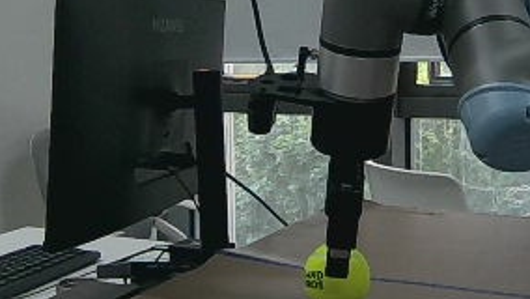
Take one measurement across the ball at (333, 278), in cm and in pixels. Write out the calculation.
True size ≈ 6.6 cm
Edge pixels: (305, 278), (370, 278)
Size in the image = 370 − 305 = 65 px
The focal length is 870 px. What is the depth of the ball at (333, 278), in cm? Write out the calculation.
Distance = focal length × true size / size in the image = 870 × 6.6 / 65 = 88.3 cm
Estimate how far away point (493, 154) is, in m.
0.614
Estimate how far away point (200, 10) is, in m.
1.353
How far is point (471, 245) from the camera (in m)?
1.126
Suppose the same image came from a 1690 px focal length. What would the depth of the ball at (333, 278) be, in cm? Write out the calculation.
Distance = focal length × true size / size in the image = 1690 × 6.6 / 65 = 171.6 cm
